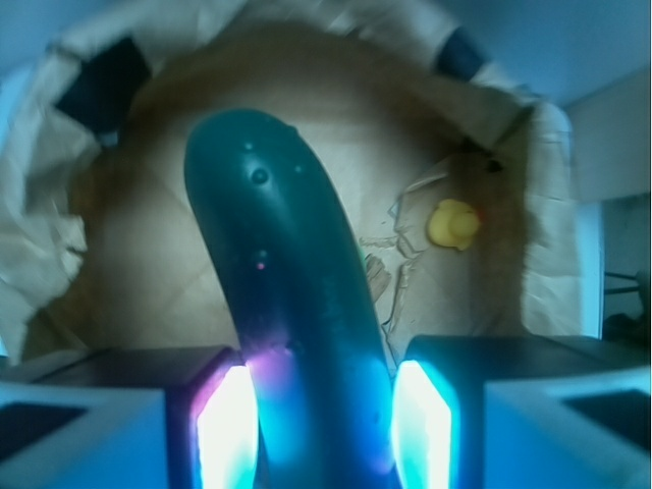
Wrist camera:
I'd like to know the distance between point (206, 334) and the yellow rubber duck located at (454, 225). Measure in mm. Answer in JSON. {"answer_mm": 175}
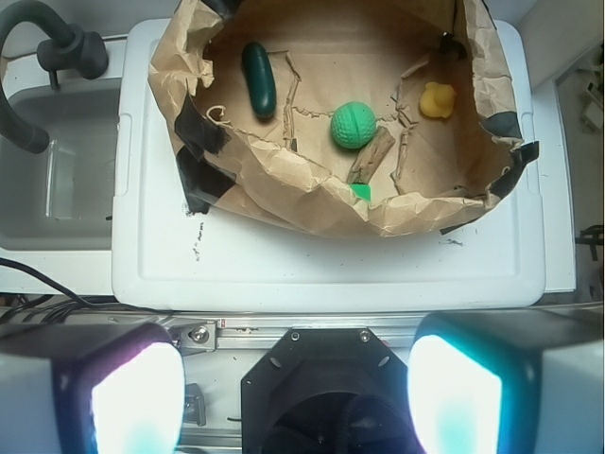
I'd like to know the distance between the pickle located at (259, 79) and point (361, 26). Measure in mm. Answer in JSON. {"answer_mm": 115}
